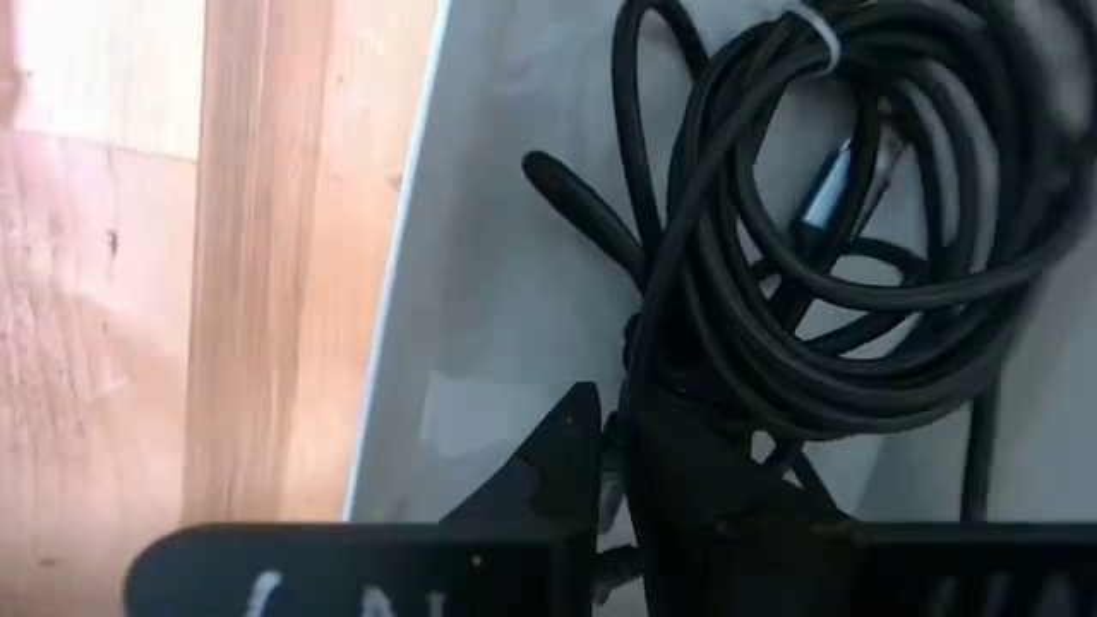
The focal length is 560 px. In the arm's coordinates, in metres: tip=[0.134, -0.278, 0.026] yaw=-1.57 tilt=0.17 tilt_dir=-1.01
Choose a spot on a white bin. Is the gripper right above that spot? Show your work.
White bin: at (508, 300)
Going straight down, the gripper lands at: (572, 352)
Offset right in the image ≈ -0.016 m
Offset up in the image ≈ 0.014 m
Image right, in the arm's axes = (cos(yaw), sin(yaw)) = (cos(-1.57), sin(-1.57)) = (0.001, -1.000)
Image up, in the arm's axes = (-sin(yaw), cos(yaw)) = (1.000, 0.001)
Move = offset right × image right + offset up × image up = -0.016 × (0.001, -1.000) + 0.014 × (1.000, 0.001) = (0.014, 0.016) m
Target = tip + move = (0.134, -0.278) + (0.014, 0.016) = (0.148, -0.262) m
Length of the move = √(0.014² + 0.016²) = 0.021 m
Lined up (within 0.02 m)? 0.021 ≥ 0.02, so no
